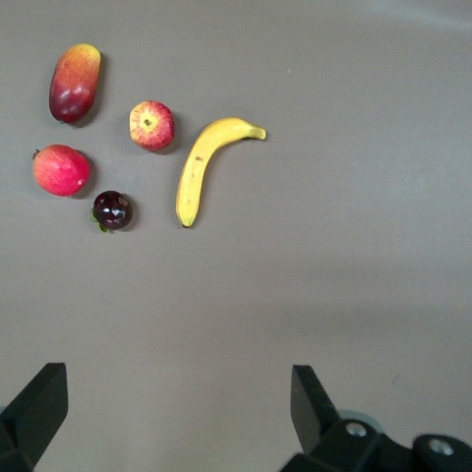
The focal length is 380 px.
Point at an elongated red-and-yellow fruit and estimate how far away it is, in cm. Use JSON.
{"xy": [76, 74], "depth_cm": 55.5}
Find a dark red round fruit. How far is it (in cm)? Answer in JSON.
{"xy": [111, 206], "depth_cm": 57.0}
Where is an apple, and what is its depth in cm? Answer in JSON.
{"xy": [152, 130], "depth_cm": 54.9}
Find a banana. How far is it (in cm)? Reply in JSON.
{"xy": [222, 132], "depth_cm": 57.2}
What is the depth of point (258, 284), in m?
0.62
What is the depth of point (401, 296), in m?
0.61
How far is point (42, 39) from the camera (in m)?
0.60
